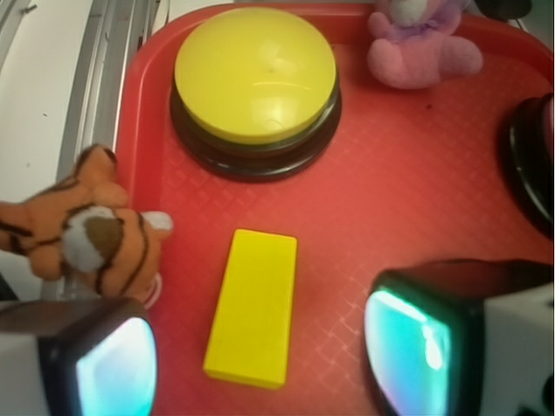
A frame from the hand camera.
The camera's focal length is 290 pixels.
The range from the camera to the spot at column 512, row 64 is 167 mm.
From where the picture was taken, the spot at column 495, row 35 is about 160 mm away.
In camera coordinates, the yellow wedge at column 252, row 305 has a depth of 109 mm.
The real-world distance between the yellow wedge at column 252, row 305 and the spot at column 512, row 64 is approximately 222 mm.
